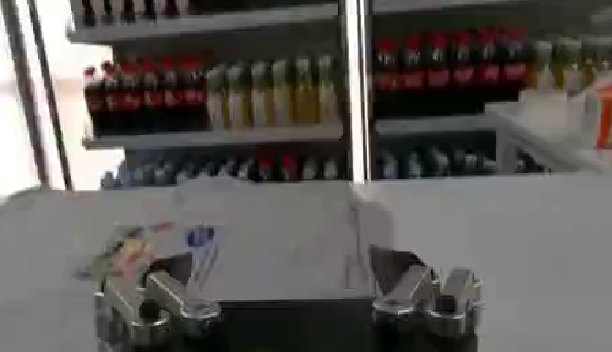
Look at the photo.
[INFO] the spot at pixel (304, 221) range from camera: 46.7 cm.
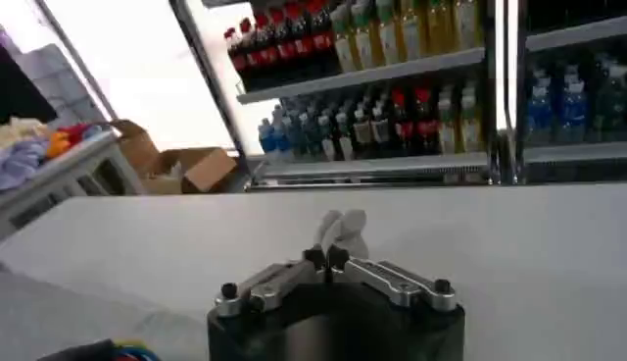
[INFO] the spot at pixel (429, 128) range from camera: 106.3 cm.
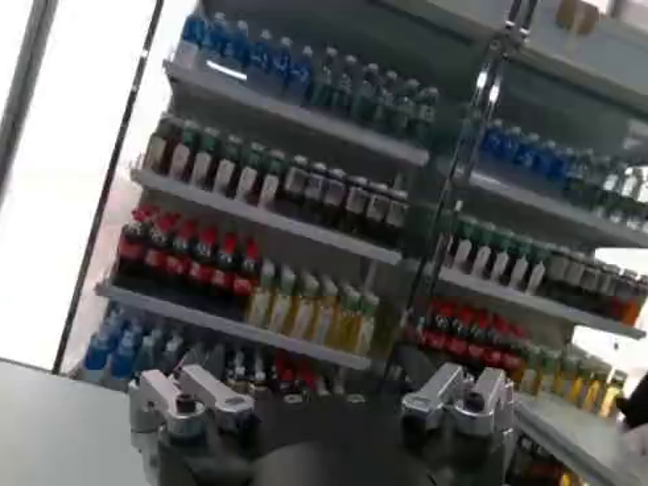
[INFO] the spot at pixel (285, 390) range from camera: 136.0 cm.
